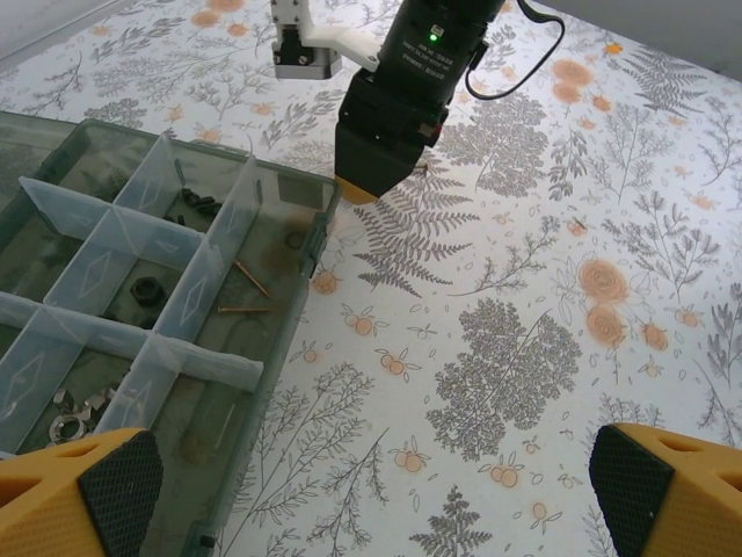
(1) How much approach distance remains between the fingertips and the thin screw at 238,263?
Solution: approx. 23.6 cm
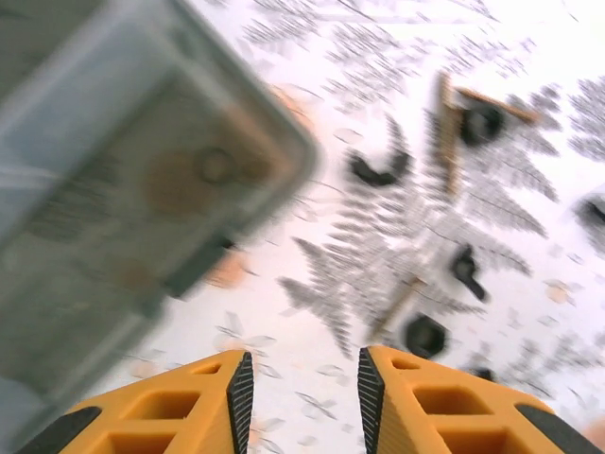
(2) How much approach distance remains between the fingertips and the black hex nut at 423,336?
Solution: approx. 6.3 cm
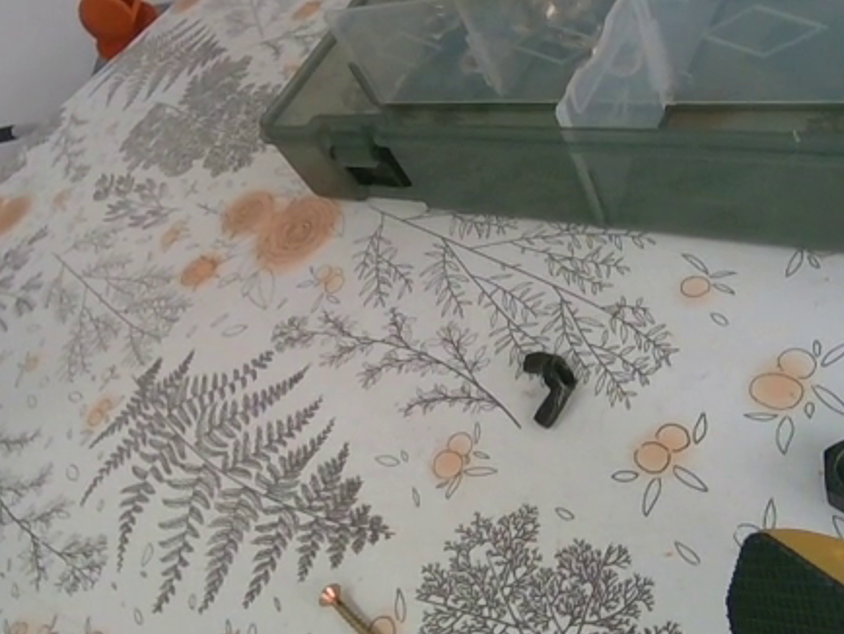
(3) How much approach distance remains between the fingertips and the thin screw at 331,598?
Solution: approx. 9.6 cm
